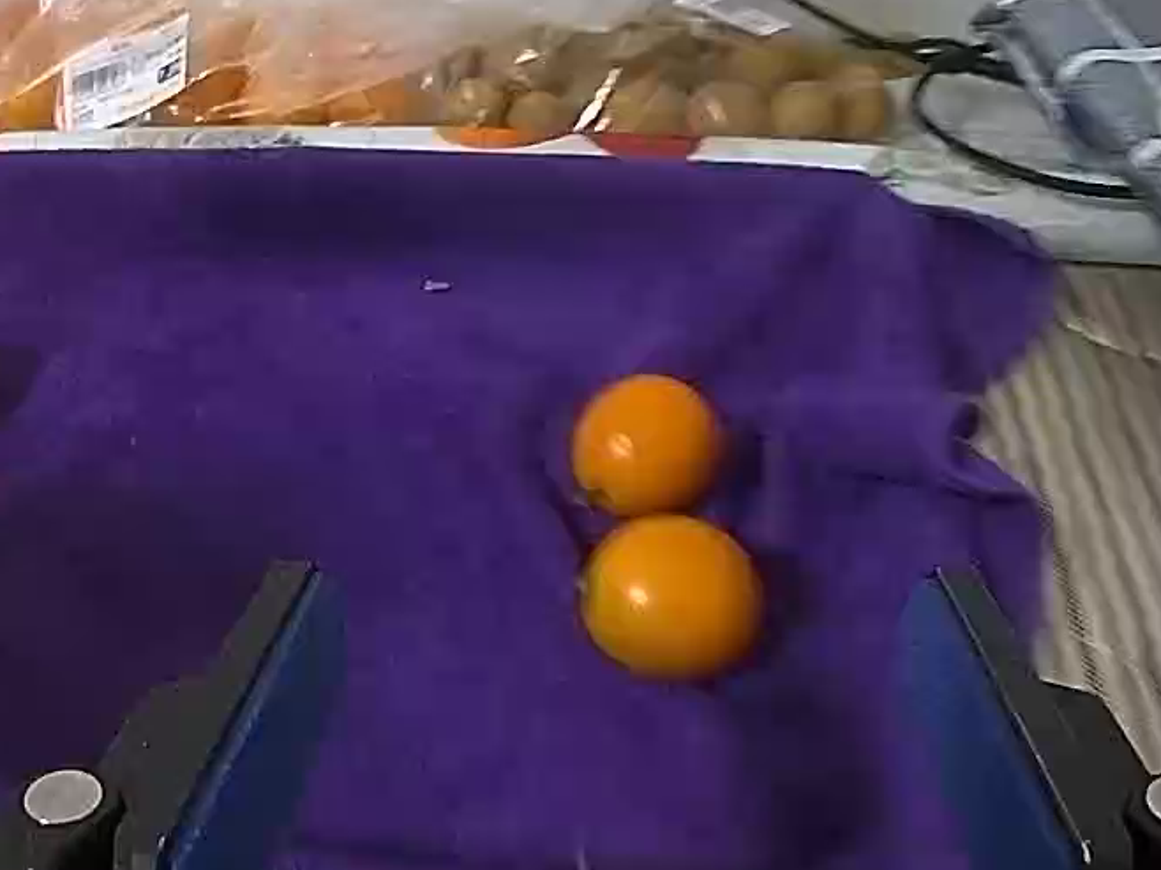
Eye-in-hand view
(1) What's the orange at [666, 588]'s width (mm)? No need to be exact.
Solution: 35 mm
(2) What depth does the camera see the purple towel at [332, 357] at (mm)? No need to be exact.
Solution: 285 mm
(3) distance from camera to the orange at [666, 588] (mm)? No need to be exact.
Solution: 200 mm
